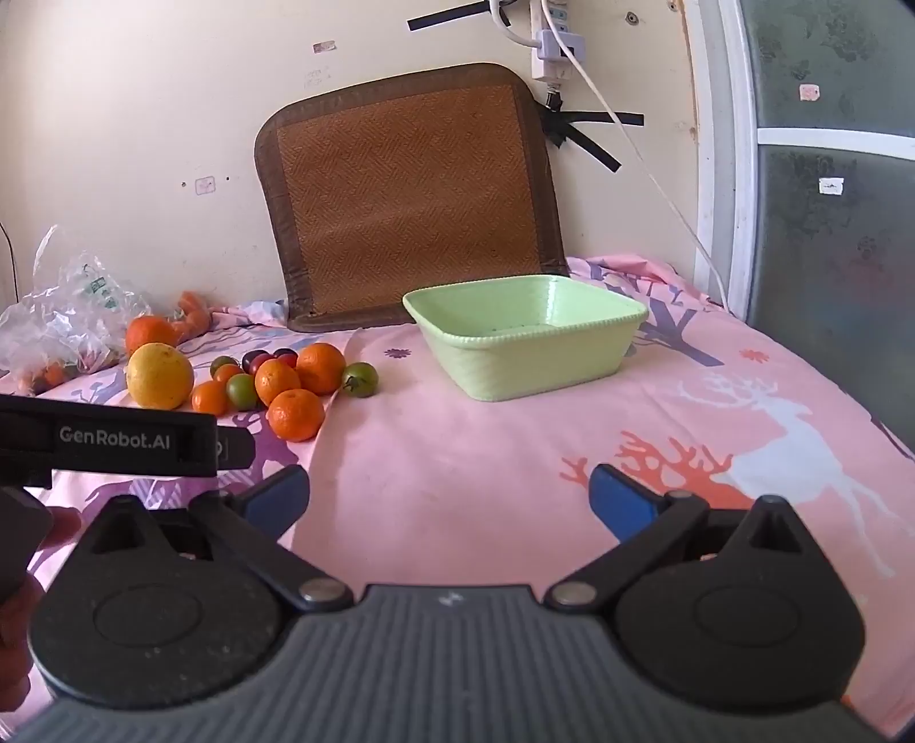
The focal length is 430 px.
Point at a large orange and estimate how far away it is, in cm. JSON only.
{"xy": [319, 364], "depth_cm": 31.7}
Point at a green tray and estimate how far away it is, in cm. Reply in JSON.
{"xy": [516, 336], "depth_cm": 26.8}
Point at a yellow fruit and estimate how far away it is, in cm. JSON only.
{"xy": [160, 375], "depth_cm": 29.7}
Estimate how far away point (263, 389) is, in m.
0.294
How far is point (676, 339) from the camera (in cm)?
38.1
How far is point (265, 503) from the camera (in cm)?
9.9
